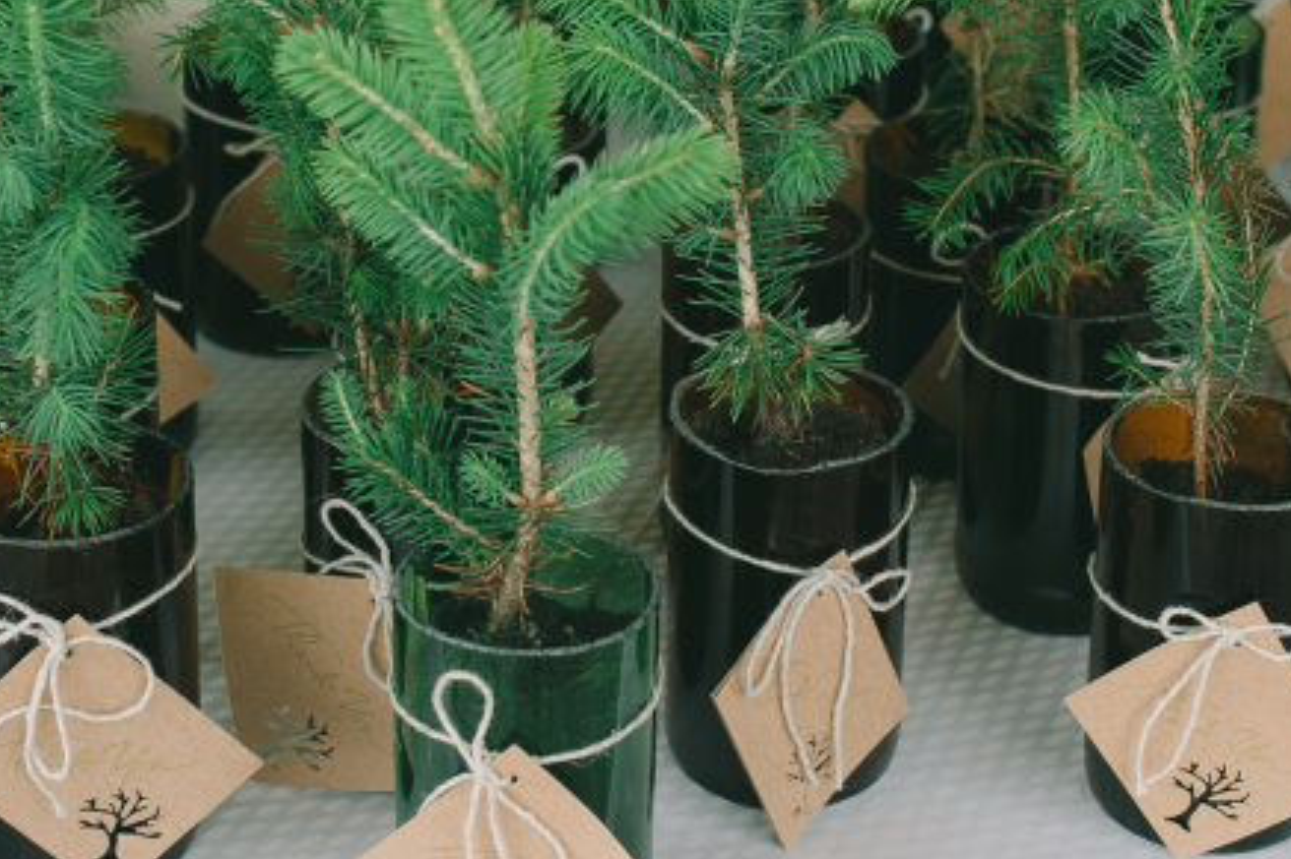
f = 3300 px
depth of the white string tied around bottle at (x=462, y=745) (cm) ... 90.4
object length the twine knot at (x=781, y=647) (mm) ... 62
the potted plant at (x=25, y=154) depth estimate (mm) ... 934
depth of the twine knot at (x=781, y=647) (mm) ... 983
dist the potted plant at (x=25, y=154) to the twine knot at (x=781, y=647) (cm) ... 26.6
